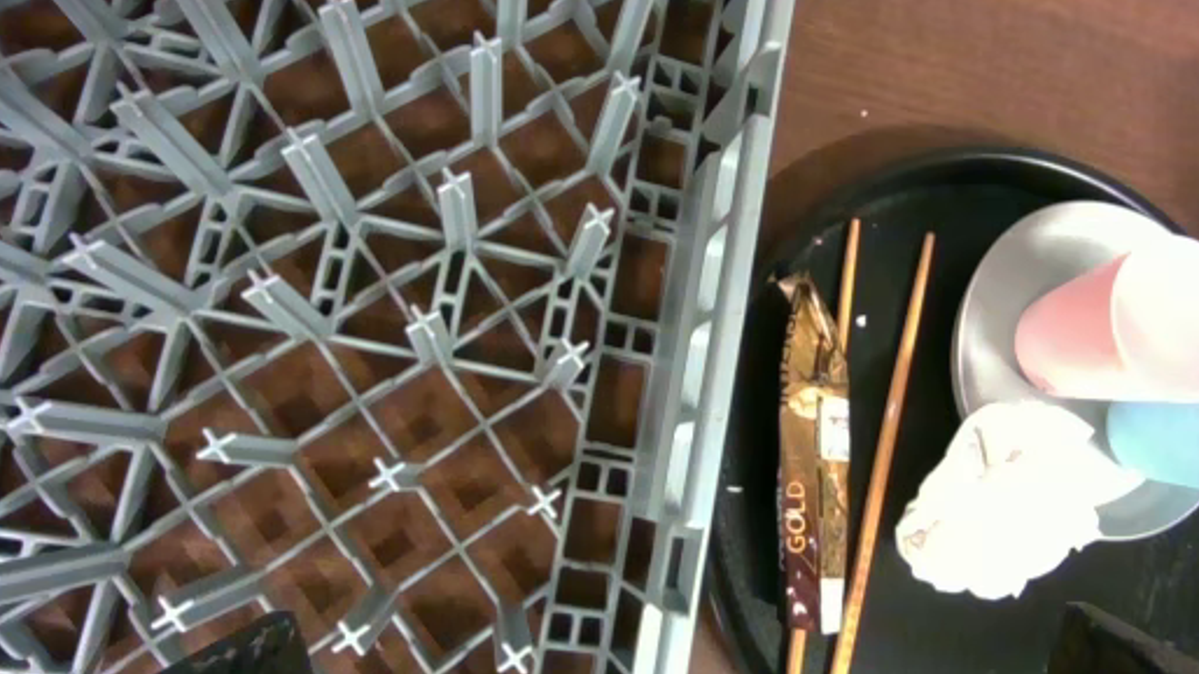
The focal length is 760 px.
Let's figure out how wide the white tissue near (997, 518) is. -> roughly 8 centimeters
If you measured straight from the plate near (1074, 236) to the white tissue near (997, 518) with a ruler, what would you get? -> That's roughly 17 centimeters.
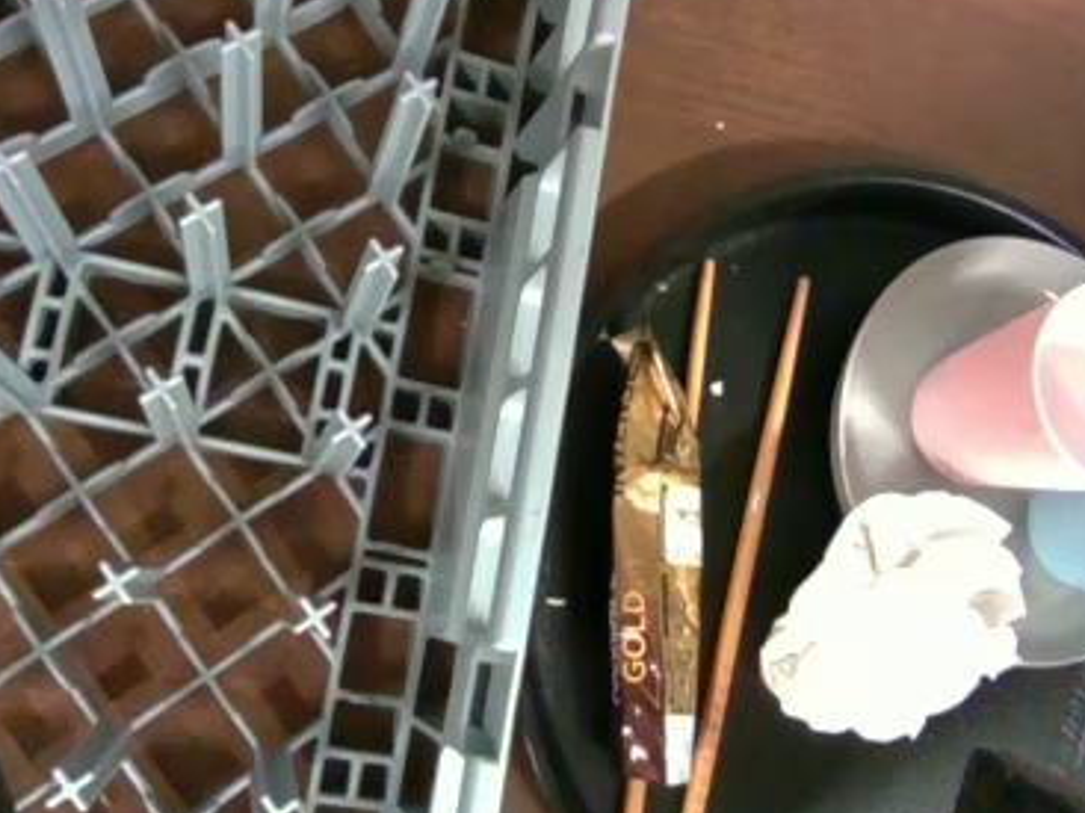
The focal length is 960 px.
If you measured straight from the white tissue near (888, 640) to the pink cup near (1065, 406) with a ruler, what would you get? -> That's roughly 10 centimeters.
